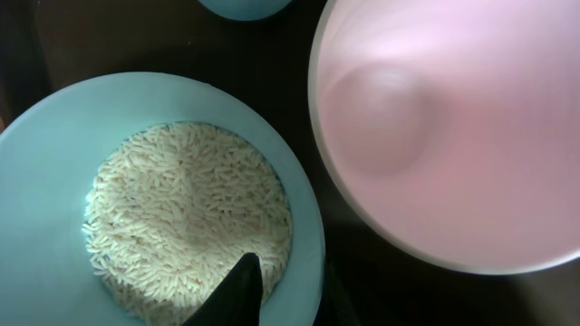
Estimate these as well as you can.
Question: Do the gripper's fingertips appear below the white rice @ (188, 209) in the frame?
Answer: yes

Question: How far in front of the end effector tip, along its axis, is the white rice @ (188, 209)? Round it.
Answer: 1 inch

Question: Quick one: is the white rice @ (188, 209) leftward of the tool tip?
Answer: yes

